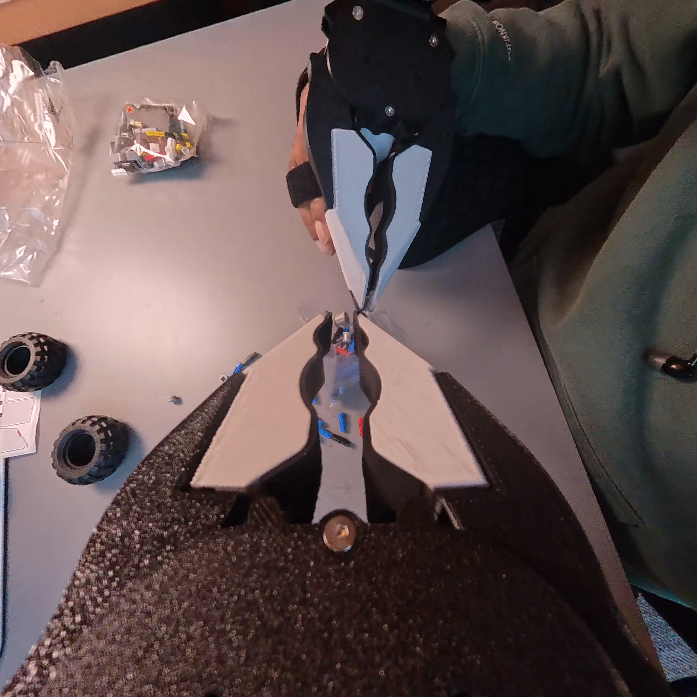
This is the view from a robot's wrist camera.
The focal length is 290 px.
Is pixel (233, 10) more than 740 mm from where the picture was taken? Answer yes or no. no
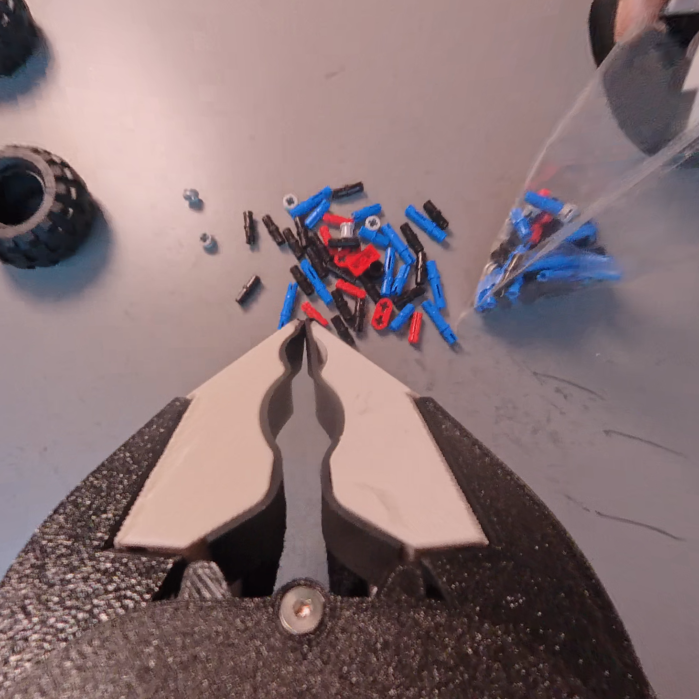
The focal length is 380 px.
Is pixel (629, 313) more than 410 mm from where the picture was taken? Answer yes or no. no
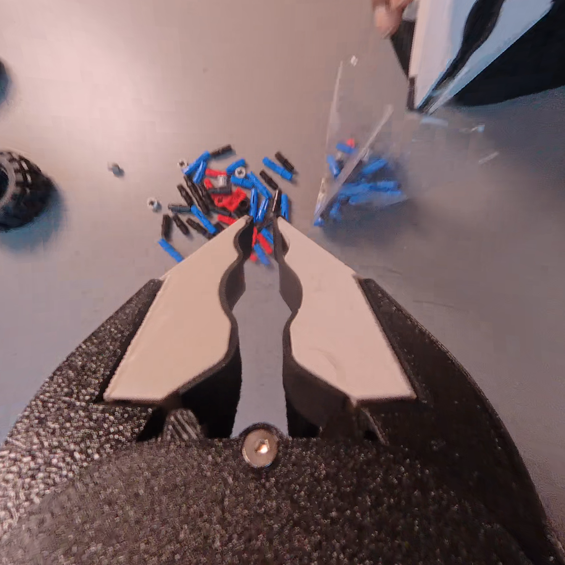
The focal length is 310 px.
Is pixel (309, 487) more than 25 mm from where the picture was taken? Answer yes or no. yes
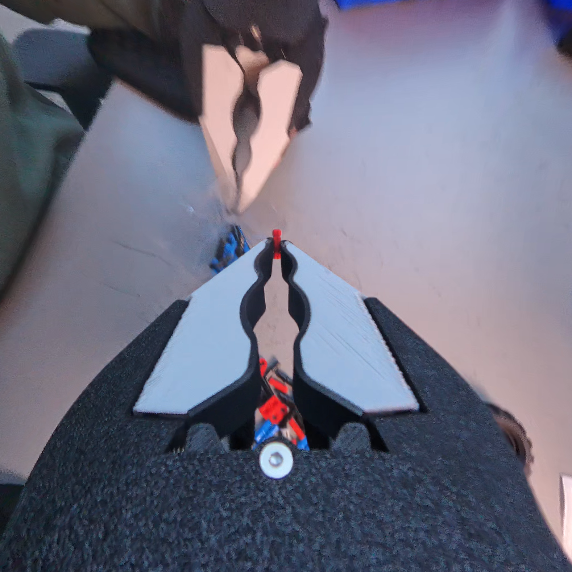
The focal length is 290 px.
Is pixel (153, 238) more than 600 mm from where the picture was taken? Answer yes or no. no
